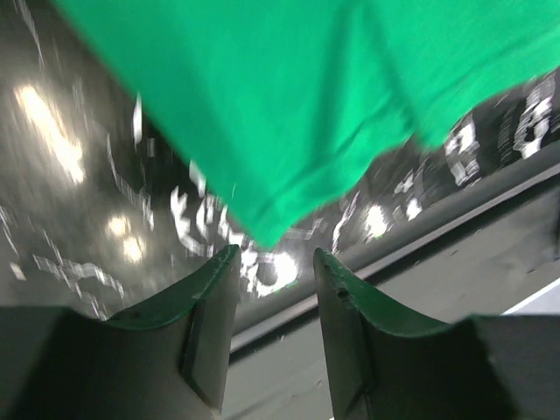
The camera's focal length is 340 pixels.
Prompt: Depth to point (513,239), please. (Unit: cm) No need to be exact.
Response: 28 centimetres

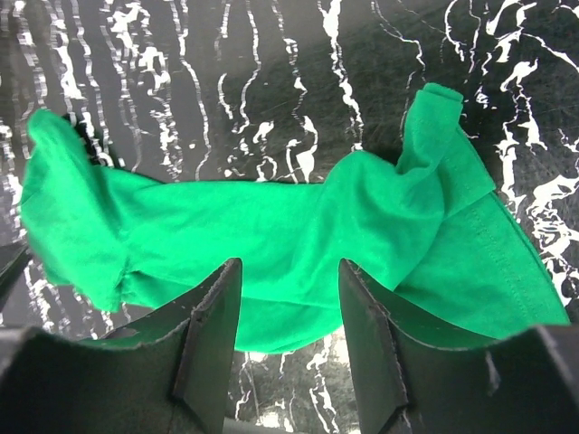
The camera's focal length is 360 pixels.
Prompt: Depth to point (335,190), please. (Unit: cm) No need to be exact.
Response: 25 centimetres

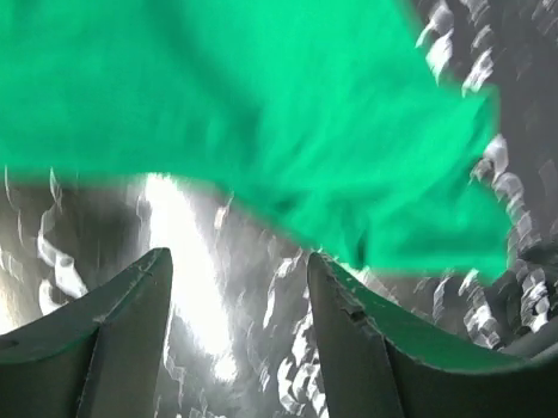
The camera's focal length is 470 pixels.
Prompt: Depth to point (378,50), please. (Unit: cm) No need to be exact.
Response: 31 centimetres

